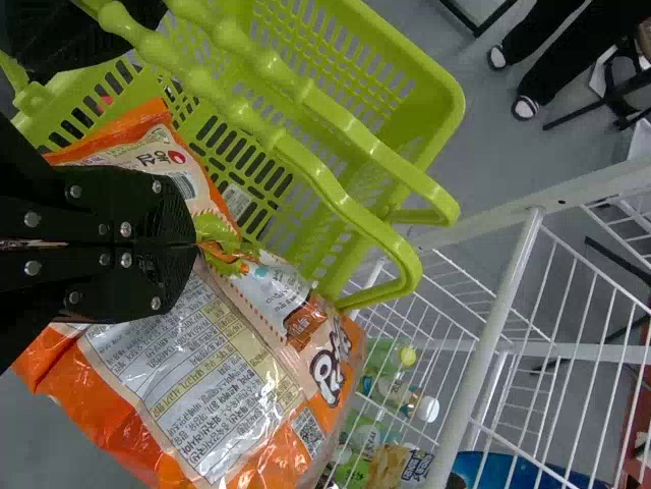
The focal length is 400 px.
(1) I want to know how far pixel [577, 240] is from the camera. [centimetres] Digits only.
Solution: 176.8
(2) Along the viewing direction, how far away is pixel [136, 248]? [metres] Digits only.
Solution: 0.130
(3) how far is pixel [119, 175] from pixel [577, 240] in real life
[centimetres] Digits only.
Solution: 201.5
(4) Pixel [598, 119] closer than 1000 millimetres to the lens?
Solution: No.
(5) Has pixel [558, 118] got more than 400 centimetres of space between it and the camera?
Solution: No.
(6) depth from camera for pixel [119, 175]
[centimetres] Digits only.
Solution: 12.3
